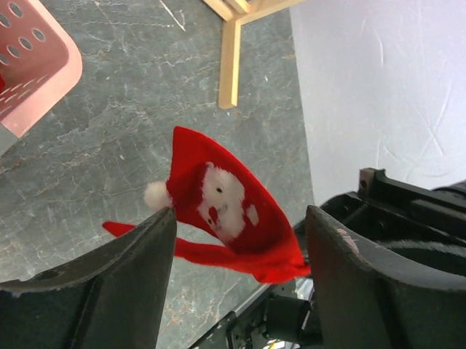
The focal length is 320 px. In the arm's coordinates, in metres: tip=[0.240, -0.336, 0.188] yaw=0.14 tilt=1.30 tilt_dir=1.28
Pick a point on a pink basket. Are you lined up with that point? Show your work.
Pink basket: pixel (31, 49)
Where the gripper would land, going straight down: (55, 223)
Offset right in the picture: about -0.053 m
Offset up in the picture: about 0.101 m
Picture right, in the arm's axes = (cos(yaw), sin(yaw)) = (cos(0.14), sin(0.14)) = (0.990, 0.140)
Picture up, in the arm's axes = (-sin(yaw), cos(yaw)) = (-0.140, 0.990)
Move = offset right * picture right + offset up * picture up = -0.053 * (0.990, 0.140) + 0.101 * (-0.140, 0.990) = (-0.067, 0.093) m
New position = tip + move = (0.240, -0.336) + (-0.067, 0.093) = (0.173, -0.243) m
Distance to move = sqrt((-0.067)^2 + 0.093^2) = 0.115 m
Lined up (within 0.02 m)? 0.115 >= 0.02, so no
